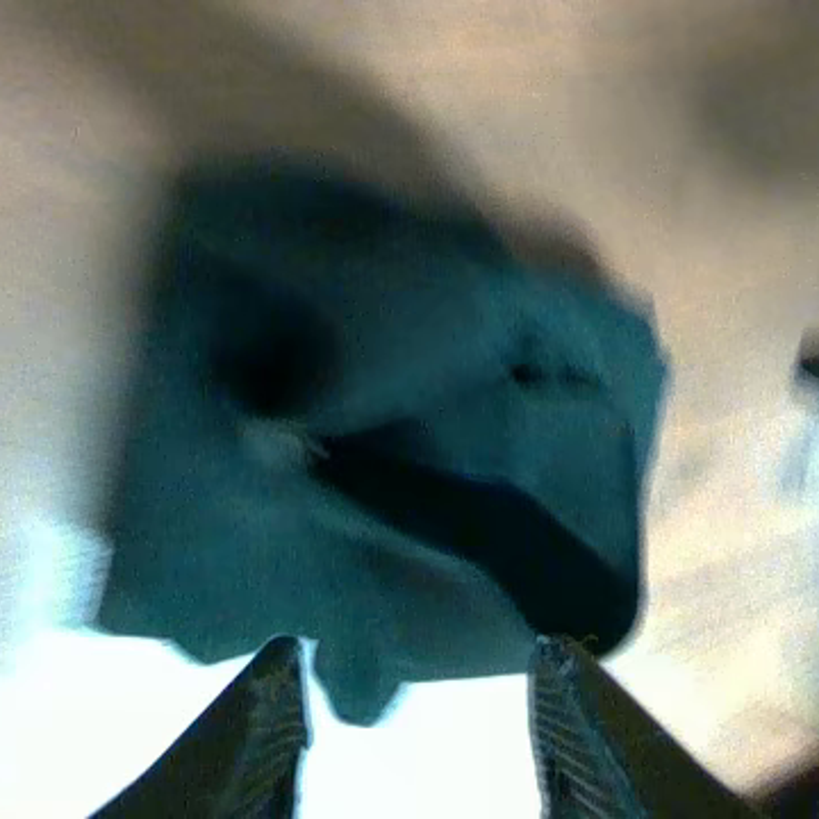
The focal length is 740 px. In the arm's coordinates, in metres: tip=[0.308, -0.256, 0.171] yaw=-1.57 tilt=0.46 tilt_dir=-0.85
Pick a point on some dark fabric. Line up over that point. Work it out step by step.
Dark fabric: pixel (394, 401)
Where the gripper would land: (243, 430)
Error right in the image ≈ 0.054 m
Error up in the image ≈ 0.008 m
Image right, in the arm's axes = (cos(yaw), sin(yaw)) = (cos(-1.57), sin(-1.57)) = (0.001, -1.000)
Image up, in the arm's axes = (-sin(yaw), cos(yaw)) = (1.000, 0.001)
Move = error right * image right + error up * image up = 0.054 * (0.001, -1.000) + 0.008 * (1.000, 0.001) = (0.008, -0.054) m
Target = tip + move = (0.308, -0.256) + (0.008, -0.054) = (0.316, -0.310) m
Length of the move = sqrt(0.008^2 + (-0.054)^2) = 0.055 m
Lined up to begin with (within 0.02 m)? 0.055 >= 0.02, so no
